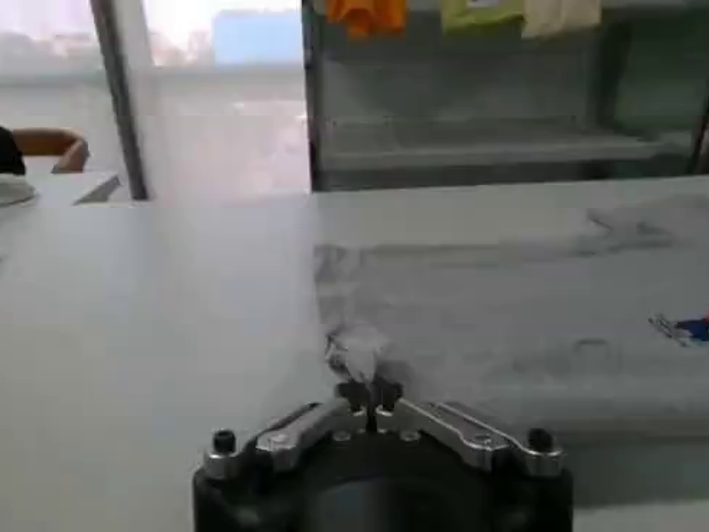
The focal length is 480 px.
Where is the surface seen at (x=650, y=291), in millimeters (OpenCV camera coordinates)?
(245, 21, 401)

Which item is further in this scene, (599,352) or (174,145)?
(174,145)

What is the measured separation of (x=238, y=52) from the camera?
1666mm

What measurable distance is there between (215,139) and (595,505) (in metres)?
1.783

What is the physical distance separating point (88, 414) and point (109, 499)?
0.073 meters

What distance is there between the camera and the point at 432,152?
1.219m

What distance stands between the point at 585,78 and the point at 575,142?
1.349 ft

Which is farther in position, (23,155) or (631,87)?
(23,155)

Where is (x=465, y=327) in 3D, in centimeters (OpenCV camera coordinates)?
(8.2, 4.6, 35.6)

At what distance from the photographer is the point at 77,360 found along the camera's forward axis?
33.6cm

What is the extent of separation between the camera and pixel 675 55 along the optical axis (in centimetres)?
124.7

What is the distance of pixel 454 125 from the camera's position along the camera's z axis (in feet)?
4.986

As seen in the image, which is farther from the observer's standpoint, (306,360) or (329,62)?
(329,62)

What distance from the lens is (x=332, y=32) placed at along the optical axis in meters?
1.453

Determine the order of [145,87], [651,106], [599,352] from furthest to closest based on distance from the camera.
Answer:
[145,87] → [651,106] → [599,352]

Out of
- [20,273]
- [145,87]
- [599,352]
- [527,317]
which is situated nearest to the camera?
[599,352]

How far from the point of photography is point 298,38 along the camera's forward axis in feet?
5.412

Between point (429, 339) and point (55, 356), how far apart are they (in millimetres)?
274

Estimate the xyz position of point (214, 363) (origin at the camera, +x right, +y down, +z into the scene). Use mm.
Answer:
(-99, 69, 331)

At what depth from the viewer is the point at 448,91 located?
155.0 cm

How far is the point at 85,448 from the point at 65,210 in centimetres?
51.4

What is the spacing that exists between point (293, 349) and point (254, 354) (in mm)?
28

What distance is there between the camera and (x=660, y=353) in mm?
319
